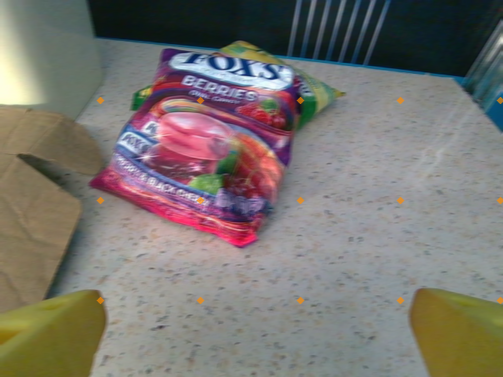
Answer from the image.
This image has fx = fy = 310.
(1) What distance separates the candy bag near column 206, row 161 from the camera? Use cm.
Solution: 18.4 cm.
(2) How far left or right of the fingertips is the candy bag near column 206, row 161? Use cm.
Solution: Left by 3.0 cm.
